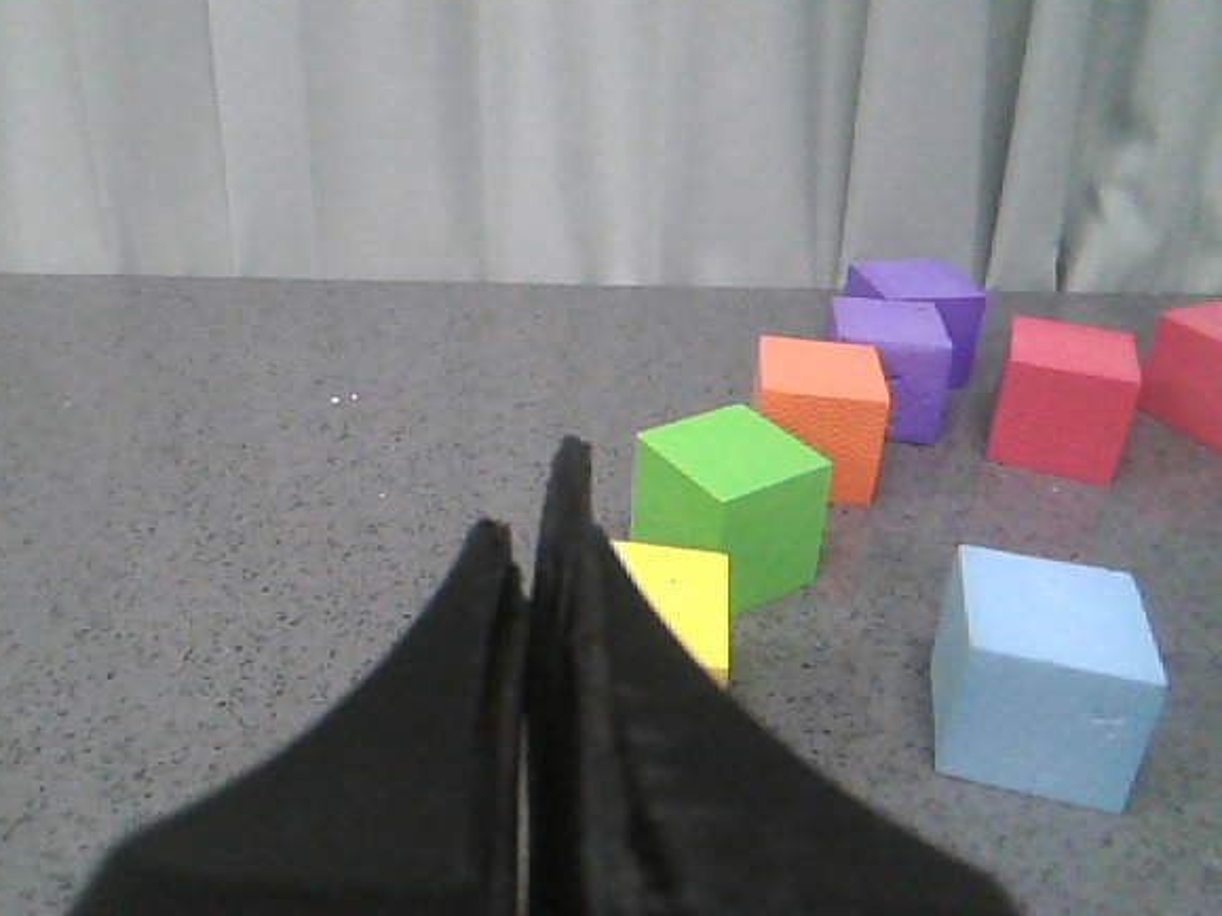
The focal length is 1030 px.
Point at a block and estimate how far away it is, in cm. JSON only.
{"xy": [1045, 661], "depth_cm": 33.9}
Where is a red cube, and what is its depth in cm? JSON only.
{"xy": [1068, 378], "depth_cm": 52.4}
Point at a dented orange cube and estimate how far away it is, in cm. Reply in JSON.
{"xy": [822, 389], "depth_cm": 49.8}
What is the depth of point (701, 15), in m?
0.691
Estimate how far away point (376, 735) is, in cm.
7.4
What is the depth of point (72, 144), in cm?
73.2
